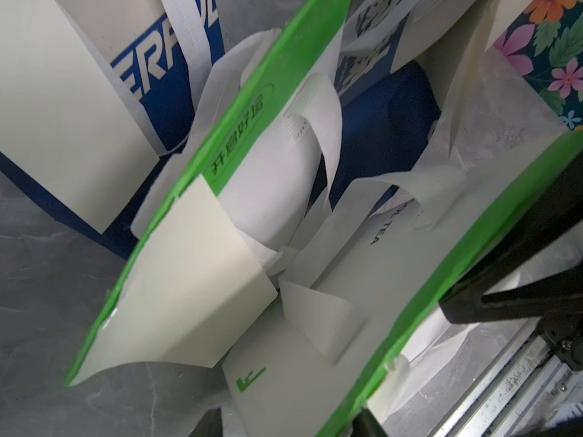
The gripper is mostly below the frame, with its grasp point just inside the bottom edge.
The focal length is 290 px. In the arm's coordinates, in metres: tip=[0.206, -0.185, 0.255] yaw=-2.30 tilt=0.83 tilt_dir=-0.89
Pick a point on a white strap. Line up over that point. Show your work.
White strap: at (198, 54)
Spot straight below the gripper: (256, 386)
Gap right in the image ≈ -0.063 m
Gap up in the image ≈ 0.240 m
Image right, in the arm's axes = (cos(yaw), sin(yaw)) = (cos(-2.30), sin(-2.30)) = (-0.666, -0.746)
Image up, in the arm's axes = (-sin(yaw), cos(yaw)) = (0.746, -0.666)
Move = gap right × image right + gap up × image up = -0.063 × (-0.666, -0.746) + 0.240 × (0.746, -0.666) = (0.221, -0.113) m
Target = tip + move = (0.206, -0.185) + (0.221, -0.113) = (0.427, -0.298) m
Distance to move = √(0.221² + (-0.113)²) = 0.248 m
Lined up already (within 0.02 m)? 0.248 ≥ 0.02, so no
